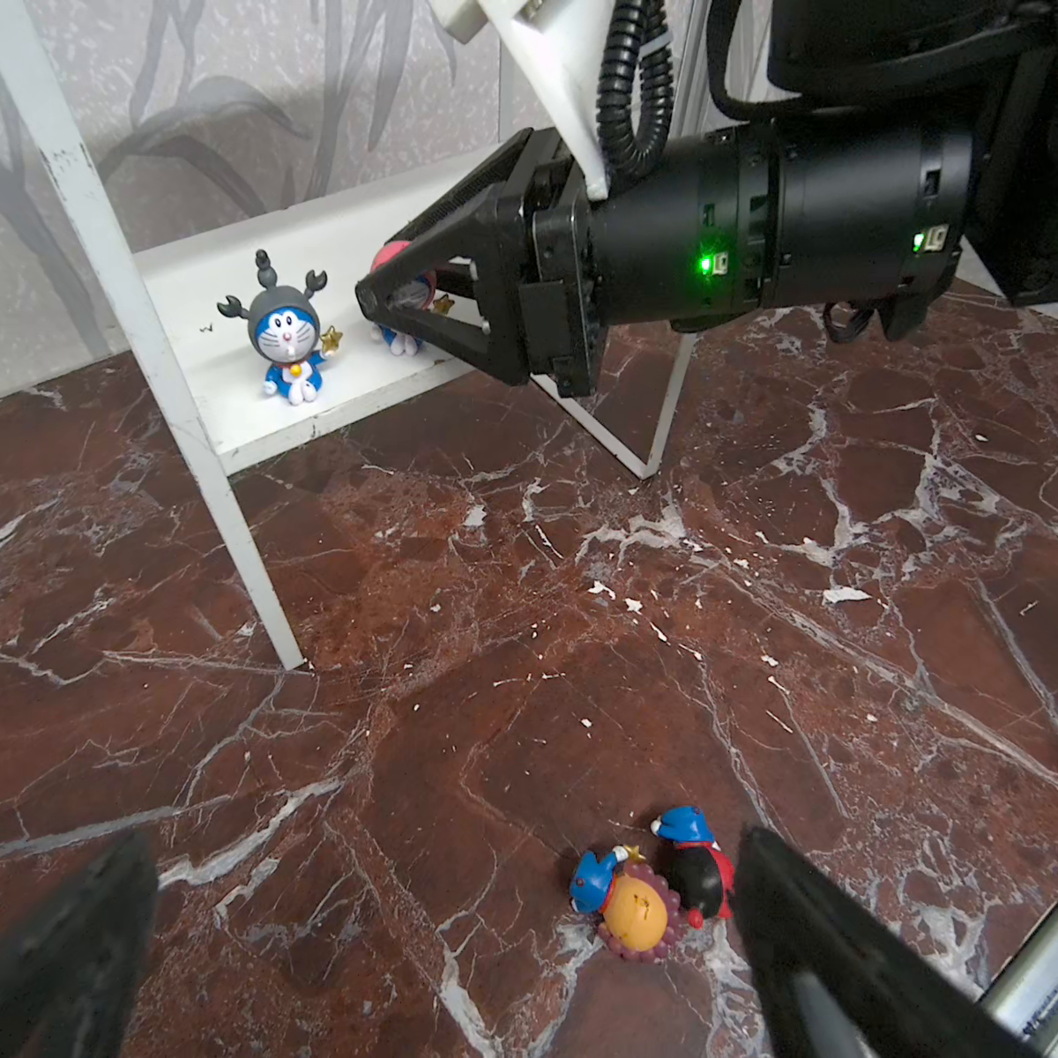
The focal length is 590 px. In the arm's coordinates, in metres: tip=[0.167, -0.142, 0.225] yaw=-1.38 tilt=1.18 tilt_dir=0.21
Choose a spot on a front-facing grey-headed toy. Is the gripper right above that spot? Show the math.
Front-facing grey-headed toy: pixel (285, 331)
Spot straight below the gripper: (459, 1004)
Offset right in the picture ~ -0.062 m
Offset up in the picture ~ 0.190 m
Picture right, in the arm's axes = (cos(yaw), sin(yaw)) = (cos(-1.38), sin(-1.38)) = (0.190, -0.982)
Picture up, in the arm's axes = (-sin(yaw), cos(yaw)) = (0.982, 0.190)
Move = offset right * picture right + offset up * picture up = -0.062 * (0.190, -0.982) + 0.190 * (0.982, 0.190) = (0.175, 0.097) m
Goal = tip + move = (0.167, -0.142) + (0.175, 0.097) = (0.342, -0.045) m
Distance to move = sqrt(0.175**2 + 0.097**2) = 0.200 m
Lined up (within 0.02 m)? 0.200 >= 0.02, so no
